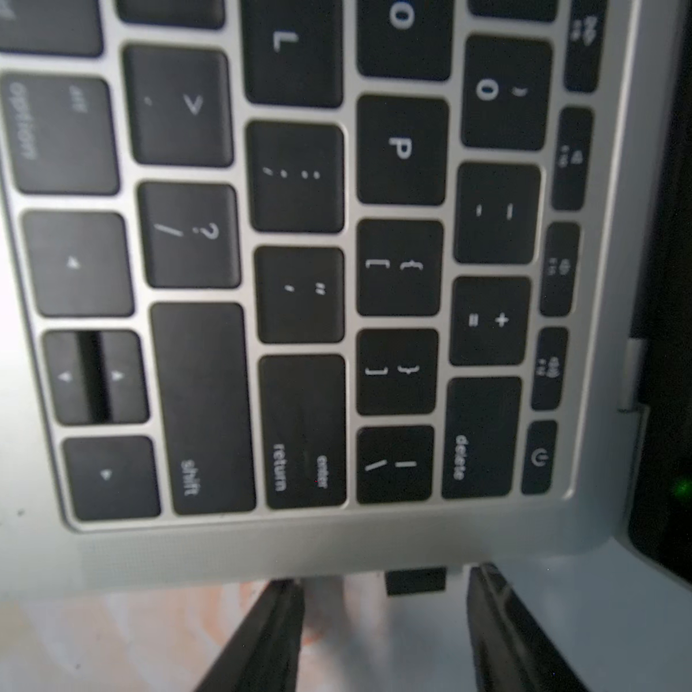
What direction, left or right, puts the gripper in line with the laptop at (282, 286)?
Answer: Left
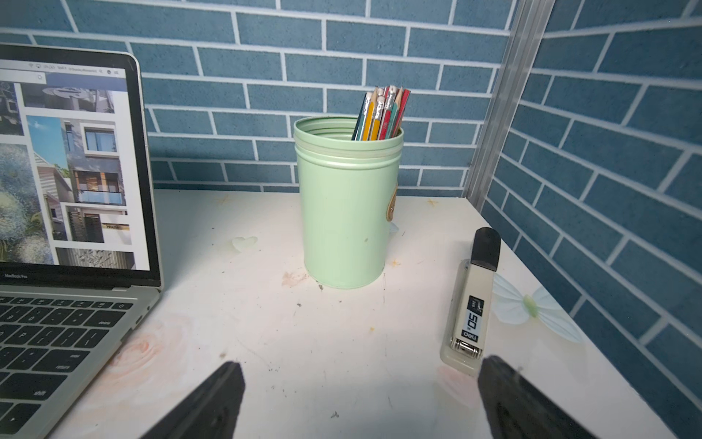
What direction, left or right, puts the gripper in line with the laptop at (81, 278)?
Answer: Left
